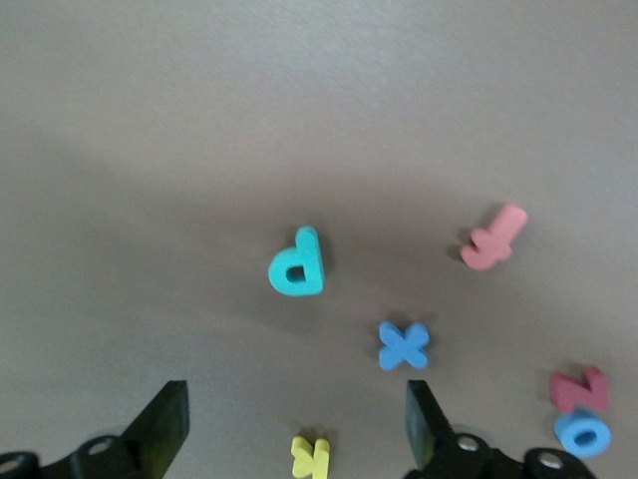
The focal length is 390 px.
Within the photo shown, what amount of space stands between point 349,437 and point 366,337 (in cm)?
6.9

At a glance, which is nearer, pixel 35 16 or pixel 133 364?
pixel 35 16

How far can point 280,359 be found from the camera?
21.1cm

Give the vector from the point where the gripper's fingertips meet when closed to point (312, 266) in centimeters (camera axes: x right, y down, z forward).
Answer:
(0.6, -5.1, 2.0)

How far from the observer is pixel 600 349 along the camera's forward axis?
0.643 ft

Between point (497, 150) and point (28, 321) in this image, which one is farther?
point (28, 321)

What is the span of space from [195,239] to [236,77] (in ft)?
0.26

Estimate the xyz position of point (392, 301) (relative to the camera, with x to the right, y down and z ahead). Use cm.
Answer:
(3.5, 2.9, 19.5)

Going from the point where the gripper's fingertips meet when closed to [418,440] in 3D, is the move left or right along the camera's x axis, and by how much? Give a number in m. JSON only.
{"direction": "right", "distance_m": 0.043}

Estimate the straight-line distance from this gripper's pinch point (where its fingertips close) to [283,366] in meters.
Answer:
0.05

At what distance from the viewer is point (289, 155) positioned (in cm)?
17.4

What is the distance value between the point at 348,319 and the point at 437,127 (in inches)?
4.03

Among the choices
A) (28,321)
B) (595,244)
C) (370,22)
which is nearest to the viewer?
(370,22)

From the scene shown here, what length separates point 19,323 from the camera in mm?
216

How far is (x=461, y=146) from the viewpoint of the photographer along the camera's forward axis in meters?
0.17

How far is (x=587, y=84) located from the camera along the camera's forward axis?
0.16m

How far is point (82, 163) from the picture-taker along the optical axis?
182mm

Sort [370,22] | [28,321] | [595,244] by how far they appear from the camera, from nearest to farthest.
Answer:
[370,22] → [595,244] → [28,321]

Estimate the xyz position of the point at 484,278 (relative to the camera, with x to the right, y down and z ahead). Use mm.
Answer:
(79, 17, 187)

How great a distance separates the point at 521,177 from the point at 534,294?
60 millimetres

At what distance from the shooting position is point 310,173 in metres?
0.18

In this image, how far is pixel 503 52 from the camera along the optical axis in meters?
0.15

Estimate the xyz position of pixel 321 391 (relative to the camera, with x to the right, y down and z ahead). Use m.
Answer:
(0.000, 0.083, 0.216)

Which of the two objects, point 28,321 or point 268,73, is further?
point 28,321

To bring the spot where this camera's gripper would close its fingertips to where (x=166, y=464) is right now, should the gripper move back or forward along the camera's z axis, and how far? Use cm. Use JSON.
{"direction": "back", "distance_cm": 3.4}

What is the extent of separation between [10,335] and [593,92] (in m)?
0.32

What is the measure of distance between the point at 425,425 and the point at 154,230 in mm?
150
